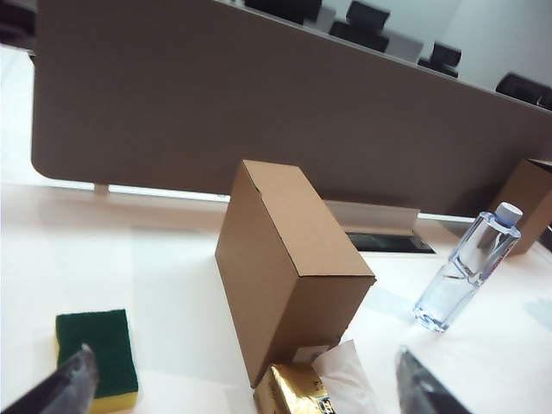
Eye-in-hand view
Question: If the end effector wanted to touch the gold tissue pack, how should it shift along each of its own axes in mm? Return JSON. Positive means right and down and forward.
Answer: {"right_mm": 14, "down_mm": 269, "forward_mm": 192}

